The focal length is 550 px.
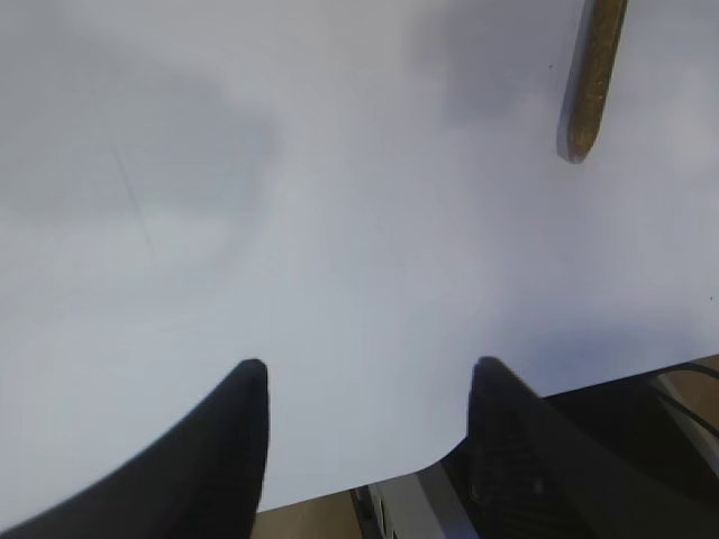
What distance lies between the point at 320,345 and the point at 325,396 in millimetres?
28

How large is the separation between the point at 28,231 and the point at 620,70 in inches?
11.40

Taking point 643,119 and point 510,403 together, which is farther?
point 643,119

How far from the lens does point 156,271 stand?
26.6 centimetres

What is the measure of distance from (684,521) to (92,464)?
0.287m

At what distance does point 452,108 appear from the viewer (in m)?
0.265

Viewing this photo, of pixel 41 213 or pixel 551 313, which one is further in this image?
pixel 551 313

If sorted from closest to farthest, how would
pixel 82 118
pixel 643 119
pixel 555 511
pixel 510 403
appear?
pixel 555 511, pixel 510 403, pixel 82 118, pixel 643 119

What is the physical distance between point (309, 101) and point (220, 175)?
0.178 feet

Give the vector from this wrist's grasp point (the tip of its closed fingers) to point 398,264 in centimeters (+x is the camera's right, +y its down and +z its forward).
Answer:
(1.7, -2.5, 15.8)

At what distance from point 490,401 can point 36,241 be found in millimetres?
234

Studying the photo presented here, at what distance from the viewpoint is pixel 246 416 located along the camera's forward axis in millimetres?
98

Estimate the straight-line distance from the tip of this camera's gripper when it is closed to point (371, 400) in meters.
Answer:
0.177

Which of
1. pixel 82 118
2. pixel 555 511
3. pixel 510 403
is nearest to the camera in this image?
pixel 555 511

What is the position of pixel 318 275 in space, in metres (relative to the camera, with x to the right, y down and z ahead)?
(-0.020, 0.012, 0.275)

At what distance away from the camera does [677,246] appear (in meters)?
0.292

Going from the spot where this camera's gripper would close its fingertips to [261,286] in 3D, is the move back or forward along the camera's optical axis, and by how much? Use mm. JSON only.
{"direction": "forward", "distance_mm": 152}

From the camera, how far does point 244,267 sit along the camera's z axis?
27.0 cm

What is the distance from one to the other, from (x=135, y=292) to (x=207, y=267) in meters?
0.036

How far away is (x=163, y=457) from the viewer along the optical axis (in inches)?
3.13

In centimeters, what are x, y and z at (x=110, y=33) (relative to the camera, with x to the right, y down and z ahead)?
(-10.8, -9.5, 24.4)

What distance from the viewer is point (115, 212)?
0.258 metres

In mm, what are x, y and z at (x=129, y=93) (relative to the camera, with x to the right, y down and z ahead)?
(-102, -70, 249)

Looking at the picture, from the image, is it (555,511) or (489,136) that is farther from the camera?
(489,136)

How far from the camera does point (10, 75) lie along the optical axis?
9.55 inches

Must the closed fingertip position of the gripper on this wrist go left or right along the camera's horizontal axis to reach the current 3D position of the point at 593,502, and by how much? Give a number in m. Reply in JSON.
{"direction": "right", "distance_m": 0.027}

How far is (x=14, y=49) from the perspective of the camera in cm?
24.1
